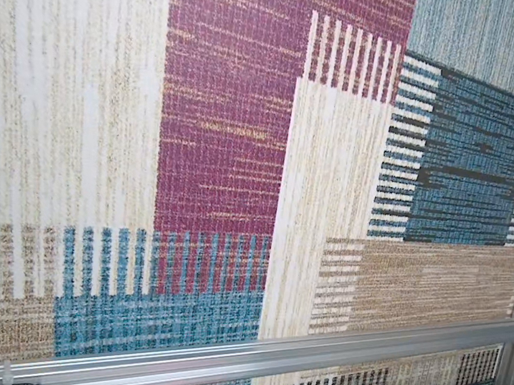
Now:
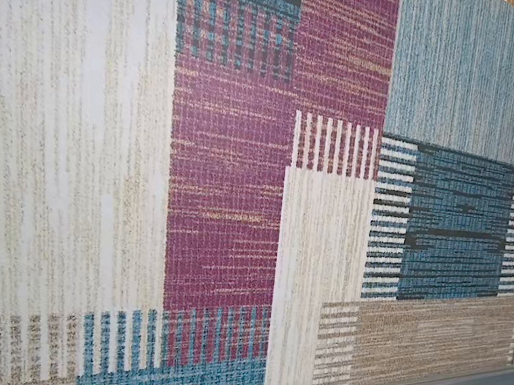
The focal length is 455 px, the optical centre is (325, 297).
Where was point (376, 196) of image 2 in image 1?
[392, 123]
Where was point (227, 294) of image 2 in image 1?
[225, 219]
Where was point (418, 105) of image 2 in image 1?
[446, 22]
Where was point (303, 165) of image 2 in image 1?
[316, 78]
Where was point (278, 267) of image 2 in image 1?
[282, 194]
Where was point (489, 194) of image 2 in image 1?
[509, 134]
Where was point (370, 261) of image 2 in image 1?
[379, 196]
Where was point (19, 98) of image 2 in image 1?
out of view
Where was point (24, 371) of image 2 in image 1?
out of view
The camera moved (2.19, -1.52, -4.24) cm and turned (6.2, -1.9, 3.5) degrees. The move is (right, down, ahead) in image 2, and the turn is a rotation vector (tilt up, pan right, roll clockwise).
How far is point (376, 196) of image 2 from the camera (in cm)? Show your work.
In image 1: (392, 123)
Lens distortion: small, but non-square pixels can throw off triangulation
Estimated depth ≈ 61.9 cm
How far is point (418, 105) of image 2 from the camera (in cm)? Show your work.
In image 1: (446, 22)
Lens distortion: small, but non-square pixels can throw off triangulation
Estimated depth ≈ 63.1 cm
